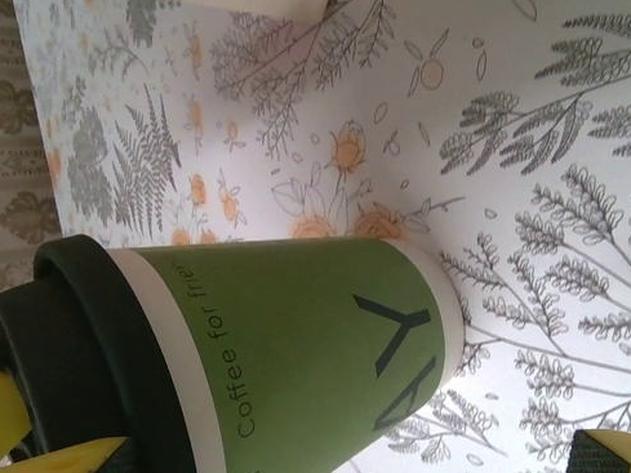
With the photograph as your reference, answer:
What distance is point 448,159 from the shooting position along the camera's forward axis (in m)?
0.162

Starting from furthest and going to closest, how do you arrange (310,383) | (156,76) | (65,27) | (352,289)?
1. (65,27)
2. (156,76)
3. (352,289)
4. (310,383)

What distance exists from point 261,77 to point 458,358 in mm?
155

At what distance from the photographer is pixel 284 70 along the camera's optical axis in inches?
8.86

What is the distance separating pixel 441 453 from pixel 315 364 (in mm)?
94

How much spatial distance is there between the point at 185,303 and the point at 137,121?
0.984ft

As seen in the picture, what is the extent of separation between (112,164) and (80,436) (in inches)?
14.86

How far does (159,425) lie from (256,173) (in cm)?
17.7

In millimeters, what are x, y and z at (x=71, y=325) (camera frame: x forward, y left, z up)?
(97, 46, -17)

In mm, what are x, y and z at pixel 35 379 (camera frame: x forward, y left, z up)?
(90, 49, -25)

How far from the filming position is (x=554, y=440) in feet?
0.470

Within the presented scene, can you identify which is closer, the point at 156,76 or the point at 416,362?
the point at 416,362

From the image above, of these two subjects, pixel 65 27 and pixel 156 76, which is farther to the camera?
pixel 65 27

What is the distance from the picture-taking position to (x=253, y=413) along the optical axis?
0.105 m

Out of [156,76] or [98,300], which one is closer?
[98,300]

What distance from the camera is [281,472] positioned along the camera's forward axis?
11.0cm

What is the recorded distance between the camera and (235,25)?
0.825 ft

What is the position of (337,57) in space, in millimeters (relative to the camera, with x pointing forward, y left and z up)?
(196, -9, 68)

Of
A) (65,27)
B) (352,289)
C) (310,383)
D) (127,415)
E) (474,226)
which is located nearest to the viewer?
(127,415)

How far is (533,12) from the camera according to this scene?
0.435 ft

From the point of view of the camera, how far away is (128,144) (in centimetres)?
39.6

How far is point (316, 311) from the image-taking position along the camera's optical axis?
4.91 inches

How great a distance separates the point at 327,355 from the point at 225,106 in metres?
0.184
